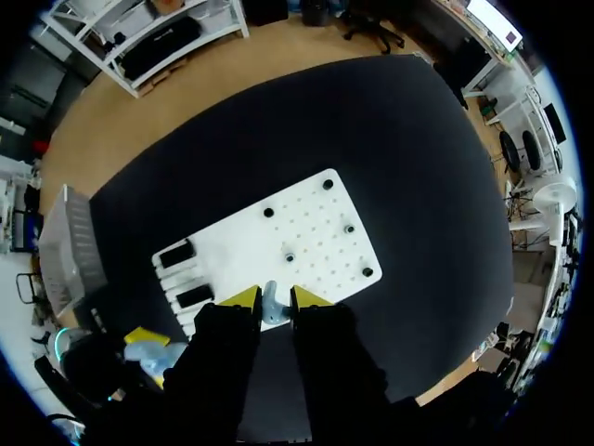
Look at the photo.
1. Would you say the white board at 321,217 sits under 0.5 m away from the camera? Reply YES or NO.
YES
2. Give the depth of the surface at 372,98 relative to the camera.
0.254 m
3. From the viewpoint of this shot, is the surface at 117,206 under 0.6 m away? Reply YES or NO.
YES
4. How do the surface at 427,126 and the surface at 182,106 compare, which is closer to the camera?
the surface at 427,126
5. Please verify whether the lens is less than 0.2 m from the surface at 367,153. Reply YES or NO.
NO
